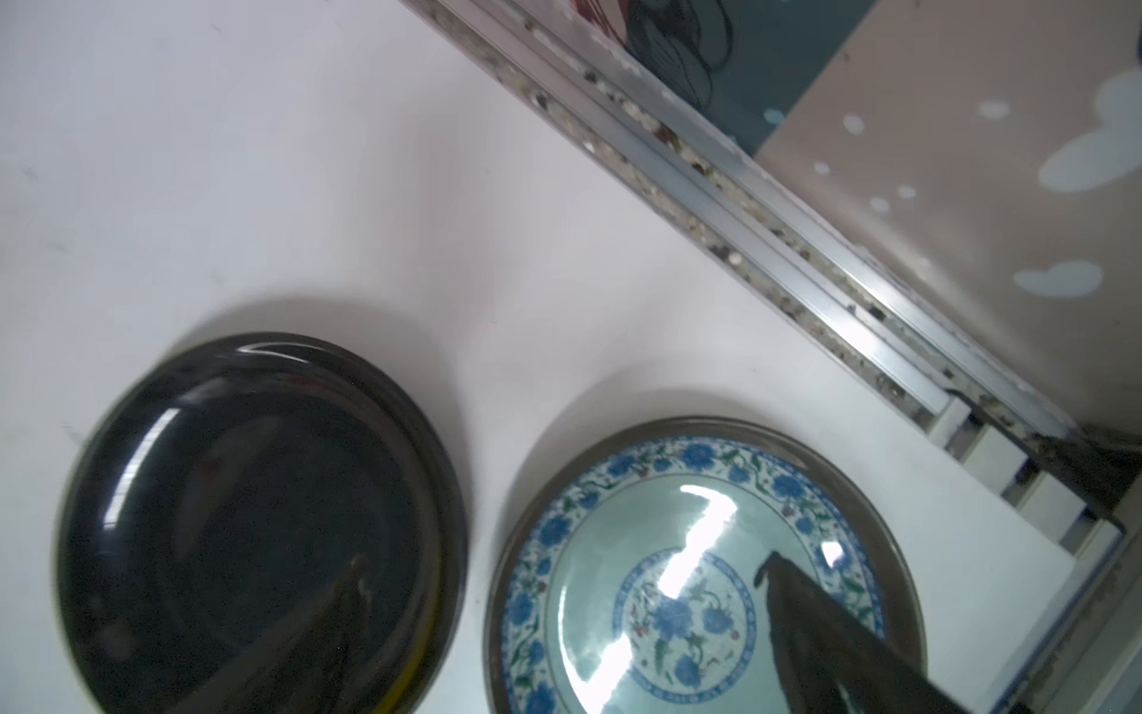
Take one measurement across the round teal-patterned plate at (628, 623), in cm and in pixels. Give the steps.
Real size ≈ 14.3 cm
Edge pixels: (500, 567), (904, 562)
Apparent size = √((904 − 500)² + (567 − 562)²) = 404 px
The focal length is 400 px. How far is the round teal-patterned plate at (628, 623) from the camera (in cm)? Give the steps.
Depth = focal length × real size / apparent size = 400 × 14.3 / 404 = 14.2 cm
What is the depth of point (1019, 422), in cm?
16.5
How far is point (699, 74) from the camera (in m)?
0.182
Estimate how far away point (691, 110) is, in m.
0.193
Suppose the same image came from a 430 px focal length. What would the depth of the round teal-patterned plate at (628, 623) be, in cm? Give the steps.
Depth = focal length × real size / apparent size = 430 × 14.3 / 404 = 15.2 cm
